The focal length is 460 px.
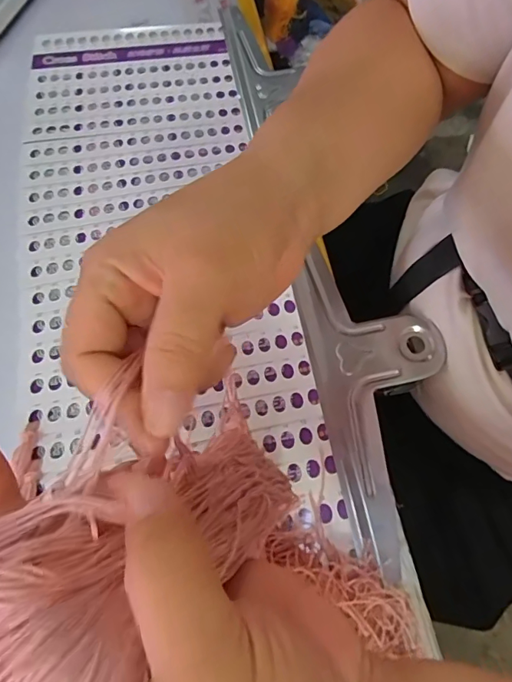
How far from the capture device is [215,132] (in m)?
0.448

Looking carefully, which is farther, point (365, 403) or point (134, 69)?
point (134, 69)

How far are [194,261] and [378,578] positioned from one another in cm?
24.9

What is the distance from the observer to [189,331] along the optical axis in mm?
158

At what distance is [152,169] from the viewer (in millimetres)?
433

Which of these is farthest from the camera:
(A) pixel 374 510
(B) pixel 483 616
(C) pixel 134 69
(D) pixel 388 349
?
(C) pixel 134 69

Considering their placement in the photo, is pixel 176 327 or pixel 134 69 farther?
pixel 134 69

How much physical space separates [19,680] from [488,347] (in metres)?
0.314

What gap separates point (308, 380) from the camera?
364 millimetres

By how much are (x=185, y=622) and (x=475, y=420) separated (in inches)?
11.64

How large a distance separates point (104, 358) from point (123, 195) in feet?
0.982

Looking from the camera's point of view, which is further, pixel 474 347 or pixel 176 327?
pixel 474 347

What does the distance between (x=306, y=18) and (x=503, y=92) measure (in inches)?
52.87

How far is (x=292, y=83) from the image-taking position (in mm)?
456

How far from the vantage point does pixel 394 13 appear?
0.843 ft

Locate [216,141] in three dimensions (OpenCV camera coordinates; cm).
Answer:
(-4.0, -20.3, 44.3)

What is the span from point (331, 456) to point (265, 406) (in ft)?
0.195

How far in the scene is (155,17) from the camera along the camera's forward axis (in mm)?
499

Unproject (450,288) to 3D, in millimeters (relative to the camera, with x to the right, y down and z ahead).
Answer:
(153, -43, 351)

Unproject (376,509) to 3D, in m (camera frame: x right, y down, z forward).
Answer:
(0.084, 0.112, 0.331)

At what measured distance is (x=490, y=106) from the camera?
0.894 ft

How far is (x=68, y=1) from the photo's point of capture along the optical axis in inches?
20.25

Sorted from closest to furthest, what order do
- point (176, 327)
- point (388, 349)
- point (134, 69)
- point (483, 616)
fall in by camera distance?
point (176, 327)
point (388, 349)
point (483, 616)
point (134, 69)
